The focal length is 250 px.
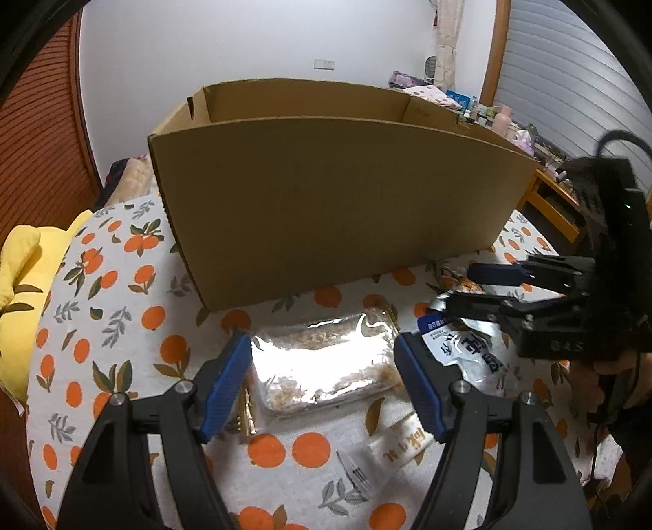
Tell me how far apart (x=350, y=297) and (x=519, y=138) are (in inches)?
61.34

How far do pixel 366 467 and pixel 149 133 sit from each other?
220.9cm

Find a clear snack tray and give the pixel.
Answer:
[322,367]

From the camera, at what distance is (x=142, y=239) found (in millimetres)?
205

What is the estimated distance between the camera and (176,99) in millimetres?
1286

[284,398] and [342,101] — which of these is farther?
[342,101]

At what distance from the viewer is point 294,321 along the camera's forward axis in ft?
0.546

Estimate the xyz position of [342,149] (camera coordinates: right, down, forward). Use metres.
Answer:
(0.009, -0.055, 0.104)

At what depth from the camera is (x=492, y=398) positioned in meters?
0.067

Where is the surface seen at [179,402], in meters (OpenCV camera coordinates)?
(-0.046, 0.042, 0.062)

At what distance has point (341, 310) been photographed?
0.578 ft

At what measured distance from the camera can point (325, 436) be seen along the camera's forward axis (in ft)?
0.381

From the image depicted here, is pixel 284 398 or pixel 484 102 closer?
pixel 284 398

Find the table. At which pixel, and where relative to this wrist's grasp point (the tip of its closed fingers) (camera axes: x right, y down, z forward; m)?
[122, 293], offset (-0.168, -0.016, 0.029)

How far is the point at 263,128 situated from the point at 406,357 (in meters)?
0.111

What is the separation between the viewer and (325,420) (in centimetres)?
12.3

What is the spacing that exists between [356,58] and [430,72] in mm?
717

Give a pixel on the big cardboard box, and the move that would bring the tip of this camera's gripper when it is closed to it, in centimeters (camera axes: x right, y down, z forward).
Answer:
[338, 195], offset (0.8, -7.3, -0.5)

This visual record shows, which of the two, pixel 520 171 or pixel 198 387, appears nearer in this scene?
pixel 198 387

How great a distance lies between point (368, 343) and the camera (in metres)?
0.139
